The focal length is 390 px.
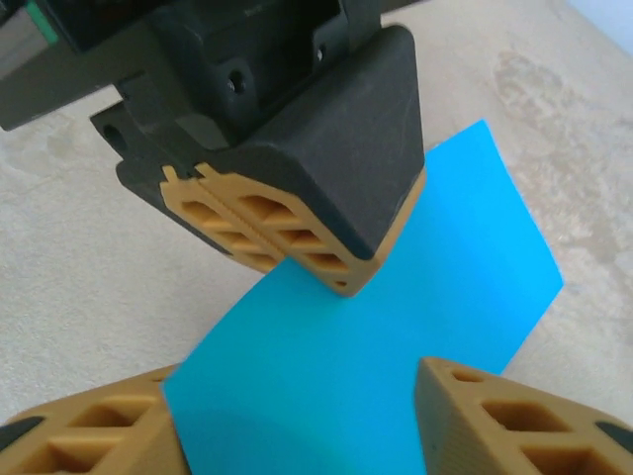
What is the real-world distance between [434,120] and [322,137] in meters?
0.201

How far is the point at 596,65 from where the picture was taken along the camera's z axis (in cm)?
33.3

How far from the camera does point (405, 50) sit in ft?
0.285

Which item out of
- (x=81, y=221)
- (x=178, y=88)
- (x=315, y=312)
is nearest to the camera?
(x=178, y=88)

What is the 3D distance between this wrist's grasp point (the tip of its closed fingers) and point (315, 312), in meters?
0.017

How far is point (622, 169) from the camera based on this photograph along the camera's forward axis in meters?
0.272

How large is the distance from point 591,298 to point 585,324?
0.72 inches

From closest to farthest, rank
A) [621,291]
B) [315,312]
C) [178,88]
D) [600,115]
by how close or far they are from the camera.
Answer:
1. [178,88]
2. [315,312]
3. [621,291]
4. [600,115]

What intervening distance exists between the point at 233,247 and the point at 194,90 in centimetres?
5.6

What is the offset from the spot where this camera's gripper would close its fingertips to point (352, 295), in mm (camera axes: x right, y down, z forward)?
(10, -17, 13)

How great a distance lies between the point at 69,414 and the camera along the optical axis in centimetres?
6.6

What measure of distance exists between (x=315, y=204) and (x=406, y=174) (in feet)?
0.102

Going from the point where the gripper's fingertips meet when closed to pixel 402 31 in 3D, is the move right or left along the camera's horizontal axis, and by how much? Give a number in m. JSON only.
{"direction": "right", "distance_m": 0.020}

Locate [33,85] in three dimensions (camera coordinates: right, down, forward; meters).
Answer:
(-0.050, -0.026, 0.068)

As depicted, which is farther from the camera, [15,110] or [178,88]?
[15,110]

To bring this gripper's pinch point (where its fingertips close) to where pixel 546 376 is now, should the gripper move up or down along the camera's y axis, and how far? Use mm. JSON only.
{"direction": "down", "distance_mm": 32}

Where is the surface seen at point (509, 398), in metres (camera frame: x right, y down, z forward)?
(0.036, 0.030, 0.071)

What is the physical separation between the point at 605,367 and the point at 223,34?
22.7 cm

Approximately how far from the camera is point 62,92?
0.066 meters

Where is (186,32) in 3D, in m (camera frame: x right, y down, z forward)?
(-0.016, -0.026, 0.050)

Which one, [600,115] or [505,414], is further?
[600,115]

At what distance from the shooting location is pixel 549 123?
27.4cm

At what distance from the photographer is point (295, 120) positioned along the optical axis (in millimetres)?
63

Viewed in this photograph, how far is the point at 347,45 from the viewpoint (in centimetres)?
7.8

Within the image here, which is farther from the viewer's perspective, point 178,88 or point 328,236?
point 328,236

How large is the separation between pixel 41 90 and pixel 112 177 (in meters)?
0.106

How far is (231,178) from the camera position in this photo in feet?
0.227
